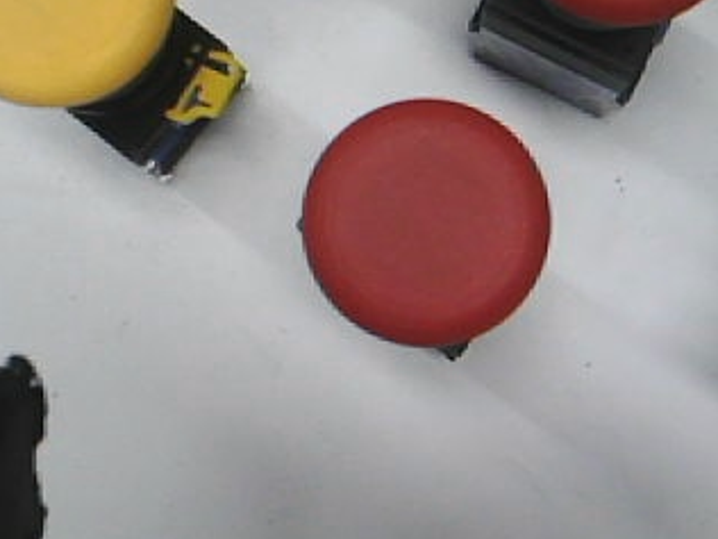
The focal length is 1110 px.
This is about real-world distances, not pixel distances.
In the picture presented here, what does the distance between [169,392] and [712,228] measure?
0.121 metres

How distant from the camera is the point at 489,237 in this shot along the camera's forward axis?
166mm

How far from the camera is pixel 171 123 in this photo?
214 millimetres

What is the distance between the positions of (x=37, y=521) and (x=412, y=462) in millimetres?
138

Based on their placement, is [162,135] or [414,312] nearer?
[414,312]

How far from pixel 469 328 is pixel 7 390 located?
0.081 metres

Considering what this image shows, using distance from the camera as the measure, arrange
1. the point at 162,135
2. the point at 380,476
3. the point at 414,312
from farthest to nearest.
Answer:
the point at 380,476, the point at 162,135, the point at 414,312

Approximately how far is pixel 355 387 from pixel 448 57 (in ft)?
0.245

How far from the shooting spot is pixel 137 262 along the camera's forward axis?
0.796 feet

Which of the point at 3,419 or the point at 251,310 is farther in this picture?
the point at 251,310

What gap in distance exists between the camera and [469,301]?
0.166 m

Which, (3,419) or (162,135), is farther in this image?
(162,135)

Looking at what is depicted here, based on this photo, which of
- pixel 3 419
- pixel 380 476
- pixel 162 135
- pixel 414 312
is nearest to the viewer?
pixel 3 419

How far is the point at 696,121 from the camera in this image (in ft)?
0.788

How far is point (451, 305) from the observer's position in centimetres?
16.5

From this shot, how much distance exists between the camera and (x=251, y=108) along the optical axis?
24.5 centimetres

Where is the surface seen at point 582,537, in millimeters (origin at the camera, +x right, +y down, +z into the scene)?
(47, 55, 234)

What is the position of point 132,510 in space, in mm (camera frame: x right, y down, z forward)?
(-46, 49, 238)

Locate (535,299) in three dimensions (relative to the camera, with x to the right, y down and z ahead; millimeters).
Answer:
(38, 6, 239)

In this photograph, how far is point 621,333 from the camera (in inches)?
9.34

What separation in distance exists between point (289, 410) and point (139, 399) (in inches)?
1.23

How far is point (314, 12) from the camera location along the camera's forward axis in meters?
0.246

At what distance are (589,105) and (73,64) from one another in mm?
113
